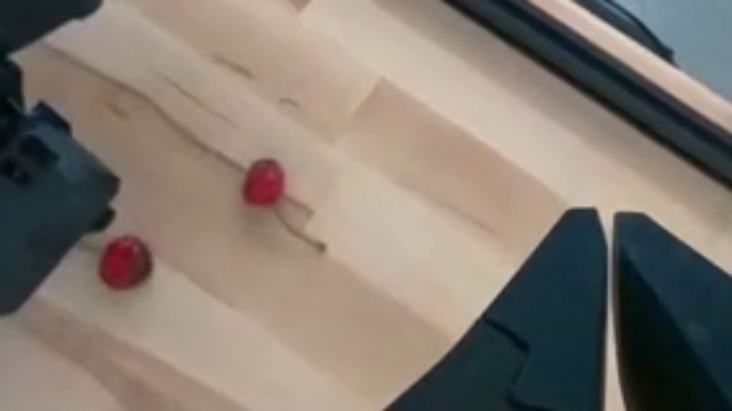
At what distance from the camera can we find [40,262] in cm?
30.7

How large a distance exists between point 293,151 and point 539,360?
0.366 m

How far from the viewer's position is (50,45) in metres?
0.441

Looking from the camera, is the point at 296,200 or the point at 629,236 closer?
the point at 629,236

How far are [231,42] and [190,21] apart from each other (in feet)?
0.076

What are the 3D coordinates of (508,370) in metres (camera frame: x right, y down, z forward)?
(0.011, 0.013, 0.066)

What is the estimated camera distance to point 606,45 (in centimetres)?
42.4

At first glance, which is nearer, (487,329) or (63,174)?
(487,329)

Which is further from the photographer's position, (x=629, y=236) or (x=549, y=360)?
(x=629, y=236)

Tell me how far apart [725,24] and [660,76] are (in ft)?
3.429

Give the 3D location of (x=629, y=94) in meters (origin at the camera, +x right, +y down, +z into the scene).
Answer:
(0.136, -0.057, 0.417)

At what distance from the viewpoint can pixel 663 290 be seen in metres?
0.079

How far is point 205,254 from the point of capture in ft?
1.375

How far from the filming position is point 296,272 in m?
0.416

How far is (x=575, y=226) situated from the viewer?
0.325 ft

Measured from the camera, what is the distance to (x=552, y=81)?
433mm

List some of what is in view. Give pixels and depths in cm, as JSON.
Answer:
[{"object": "table", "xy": [435, 179], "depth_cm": 42.3}]

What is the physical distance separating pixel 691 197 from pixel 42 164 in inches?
11.59
